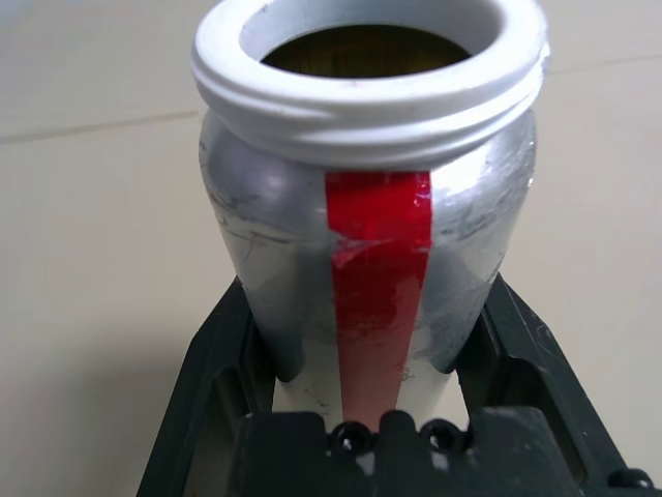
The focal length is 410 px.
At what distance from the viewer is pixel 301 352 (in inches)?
3.09

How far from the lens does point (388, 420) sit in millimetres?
63

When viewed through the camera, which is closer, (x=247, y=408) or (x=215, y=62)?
(x=215, y=62)

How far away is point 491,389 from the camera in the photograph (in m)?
0.080

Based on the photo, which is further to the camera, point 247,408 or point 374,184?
point 247,408

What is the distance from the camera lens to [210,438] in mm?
72

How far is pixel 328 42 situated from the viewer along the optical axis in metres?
0.071

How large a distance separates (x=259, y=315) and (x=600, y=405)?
0.533 ft

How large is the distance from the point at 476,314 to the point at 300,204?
4.6 centimetres

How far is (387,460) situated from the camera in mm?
57

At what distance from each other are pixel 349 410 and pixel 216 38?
0.077 m

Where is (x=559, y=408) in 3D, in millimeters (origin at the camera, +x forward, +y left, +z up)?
(66, -37, -26)

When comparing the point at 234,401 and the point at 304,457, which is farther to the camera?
the point at 234,401

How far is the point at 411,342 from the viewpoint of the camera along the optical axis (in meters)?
0.072

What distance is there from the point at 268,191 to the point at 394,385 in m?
0.051

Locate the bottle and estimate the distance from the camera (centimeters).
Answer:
[362,207], 5.3 centimeters

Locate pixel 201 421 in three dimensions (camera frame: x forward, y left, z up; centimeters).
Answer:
(6.9, 2.2, -2.9)

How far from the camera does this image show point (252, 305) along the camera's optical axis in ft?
0.262
